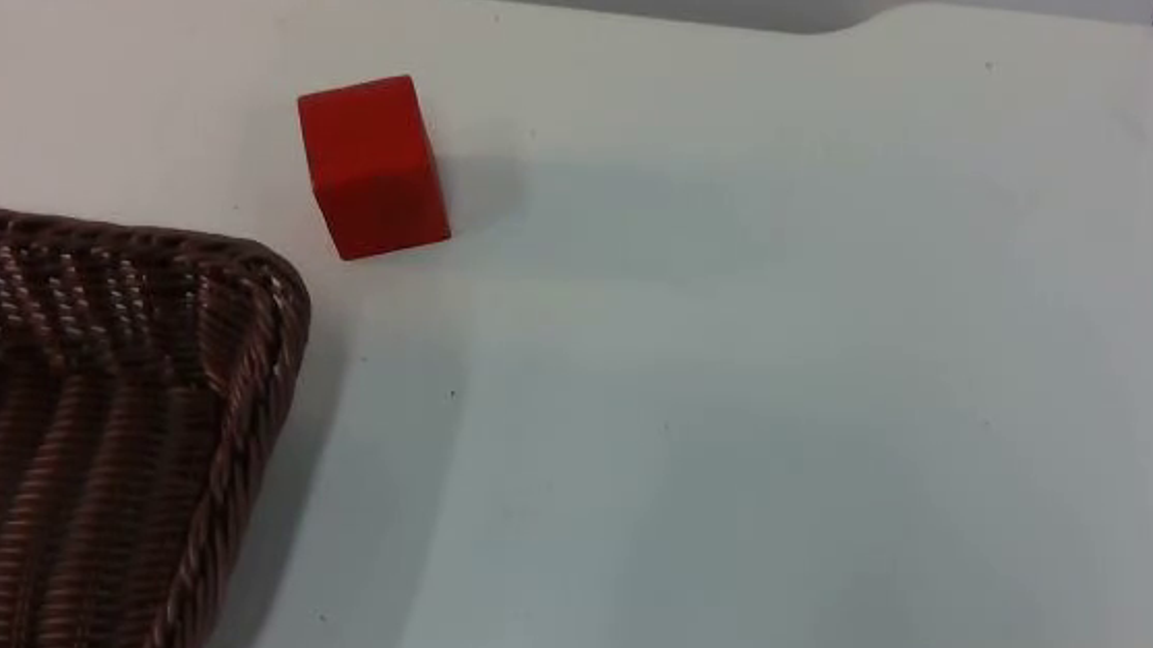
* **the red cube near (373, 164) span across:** 5.0 centimetres.
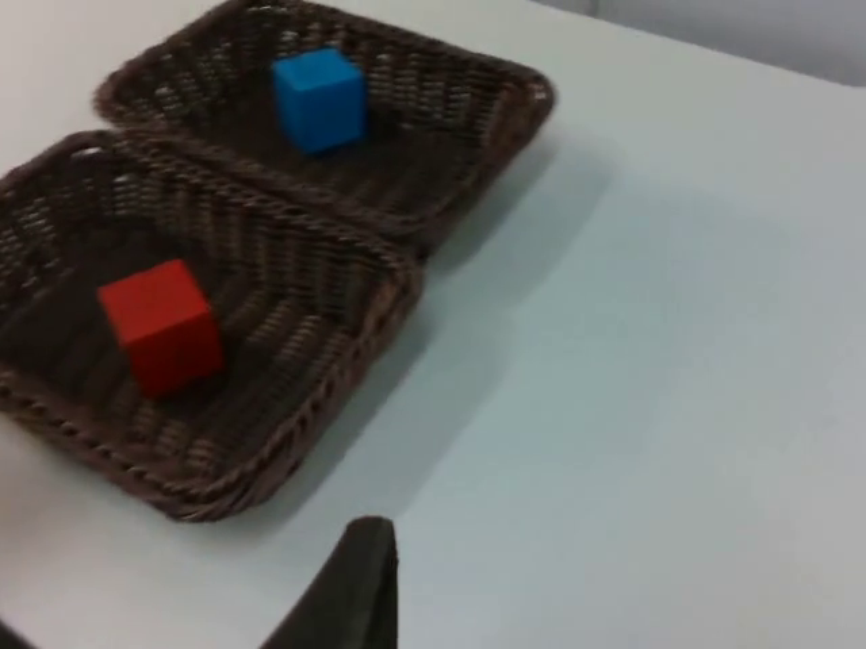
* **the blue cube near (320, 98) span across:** 7.1 centimetres.
